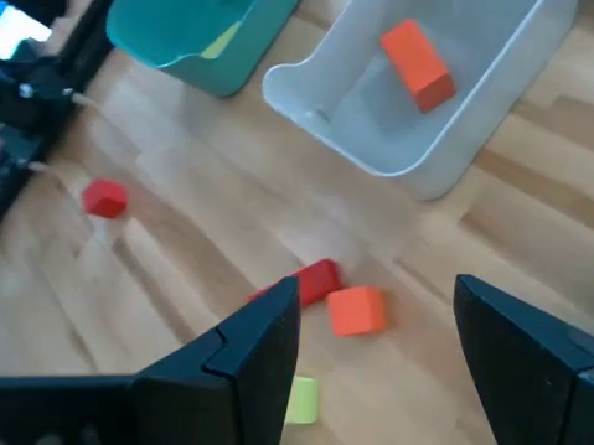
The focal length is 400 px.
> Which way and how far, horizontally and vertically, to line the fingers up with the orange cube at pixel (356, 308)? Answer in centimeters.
left: 0.2 centimetres, down: 9.1 centimetres
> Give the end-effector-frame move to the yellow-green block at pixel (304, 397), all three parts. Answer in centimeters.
left: 3.9 centimetres, down: 16.3 centimetres, forward: 13.0 centimetres
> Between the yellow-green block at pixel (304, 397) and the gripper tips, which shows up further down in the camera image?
the yellow-green block at pixel (304, 397)
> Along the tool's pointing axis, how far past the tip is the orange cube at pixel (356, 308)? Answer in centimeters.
13.5 centimetres
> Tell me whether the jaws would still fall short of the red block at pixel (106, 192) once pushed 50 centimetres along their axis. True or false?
false
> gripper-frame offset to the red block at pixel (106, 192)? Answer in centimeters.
left: 26.4 centimetres, down: 6.3 centimetres, forward: 31.2 centimetres
